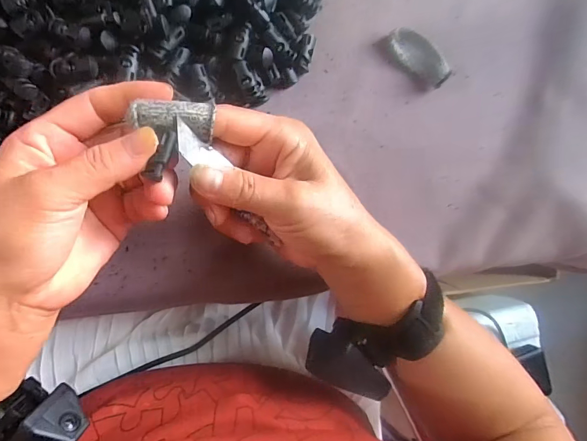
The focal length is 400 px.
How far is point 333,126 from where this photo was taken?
310 mm

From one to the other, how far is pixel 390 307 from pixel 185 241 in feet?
0.490

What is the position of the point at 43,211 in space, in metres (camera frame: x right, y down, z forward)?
(-0.112, -0.004, 0.170)

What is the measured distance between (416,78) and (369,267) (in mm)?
171

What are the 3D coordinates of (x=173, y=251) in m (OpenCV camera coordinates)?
(-0.087, 0.022, 0.280)

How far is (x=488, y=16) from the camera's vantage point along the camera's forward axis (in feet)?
1.108

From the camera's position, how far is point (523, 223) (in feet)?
1.126

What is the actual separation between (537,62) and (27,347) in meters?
0.432

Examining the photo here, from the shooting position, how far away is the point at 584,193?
0.337 metres

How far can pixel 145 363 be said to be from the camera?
12.92 inches

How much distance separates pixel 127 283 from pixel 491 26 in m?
0.354

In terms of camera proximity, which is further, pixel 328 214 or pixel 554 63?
pixel 554 63

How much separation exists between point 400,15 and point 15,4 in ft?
0.899

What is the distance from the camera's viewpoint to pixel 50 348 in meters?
0.330

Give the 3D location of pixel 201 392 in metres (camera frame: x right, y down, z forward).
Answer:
(-0.064, 0.118, 0.268)

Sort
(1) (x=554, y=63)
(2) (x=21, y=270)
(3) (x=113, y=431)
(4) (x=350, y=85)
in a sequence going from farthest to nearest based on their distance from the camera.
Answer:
(1) (x=554, y=63)
(4) (x=350, y=85)
(3) (x=113, y=431)
(2) (x=21, y=270)

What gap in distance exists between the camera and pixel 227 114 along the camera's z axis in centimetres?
21.3

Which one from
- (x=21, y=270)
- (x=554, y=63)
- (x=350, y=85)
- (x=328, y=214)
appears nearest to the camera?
(x=21, y=270)

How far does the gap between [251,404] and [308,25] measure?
0.909 feet

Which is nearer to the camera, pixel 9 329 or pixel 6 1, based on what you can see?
pixel 9 329

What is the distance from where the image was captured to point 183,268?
28.0 centimetres

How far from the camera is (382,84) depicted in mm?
320
